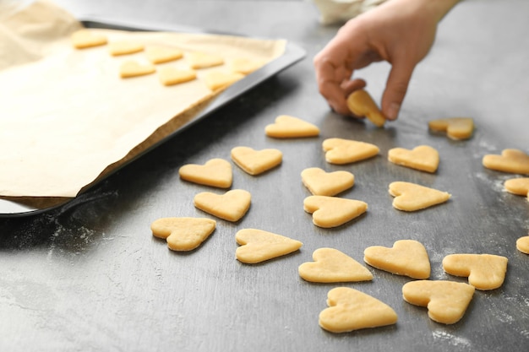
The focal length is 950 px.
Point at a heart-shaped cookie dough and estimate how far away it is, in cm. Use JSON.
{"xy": [354, 311], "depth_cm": 67.0}
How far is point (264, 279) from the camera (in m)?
0.707
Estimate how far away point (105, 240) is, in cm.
74.4
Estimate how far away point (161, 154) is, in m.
0.876
